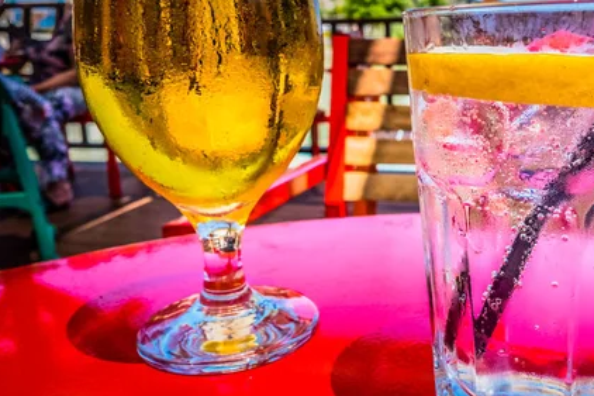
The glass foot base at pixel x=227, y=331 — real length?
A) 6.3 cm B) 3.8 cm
A)
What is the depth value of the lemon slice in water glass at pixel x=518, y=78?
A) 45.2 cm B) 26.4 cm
B)
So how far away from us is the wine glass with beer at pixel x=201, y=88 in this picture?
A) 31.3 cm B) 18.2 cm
A)
